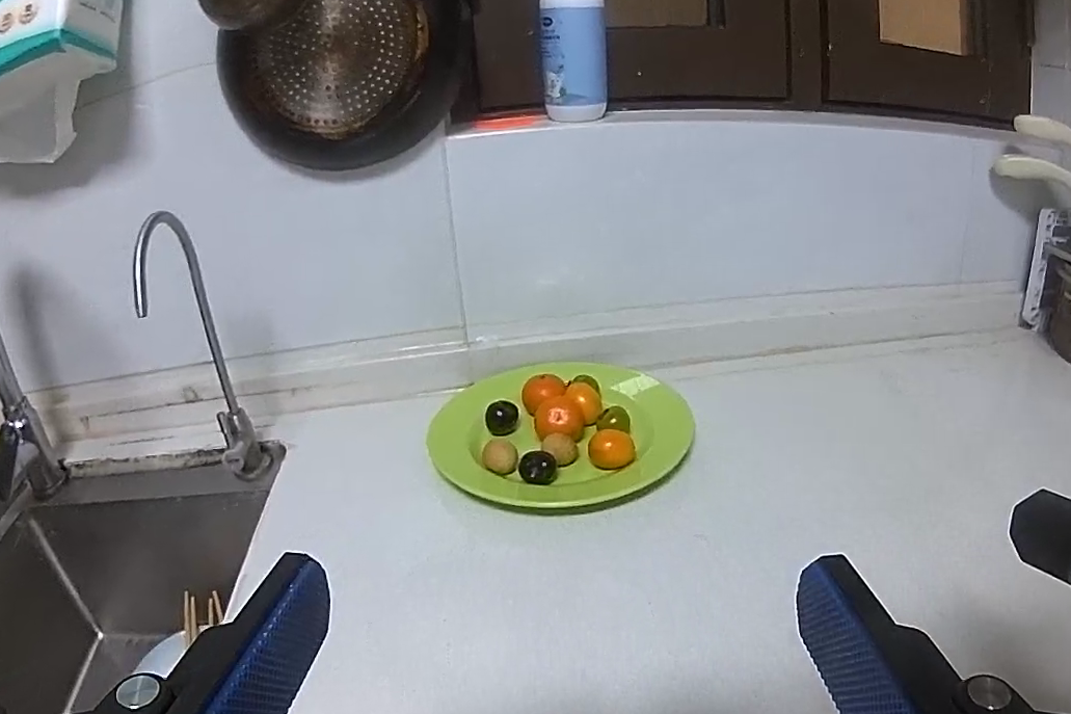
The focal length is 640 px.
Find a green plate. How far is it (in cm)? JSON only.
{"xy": [665, 428], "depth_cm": 52.4}
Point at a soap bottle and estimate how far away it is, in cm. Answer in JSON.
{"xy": [572, 6], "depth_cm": 49.8}
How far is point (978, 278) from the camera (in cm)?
67.8
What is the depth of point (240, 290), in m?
0.571
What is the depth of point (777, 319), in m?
0.651
